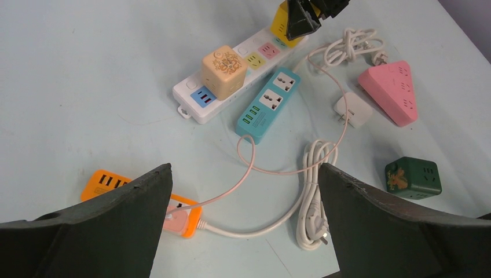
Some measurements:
If a divider is placed between the white plug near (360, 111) and the teal USB adapter, on which side of it in the image does the teal USB adapter end up, left or right?
Left

In a mirror-image copy of this photo, is the white plug to the right or left of the teal USB adapter?
Left

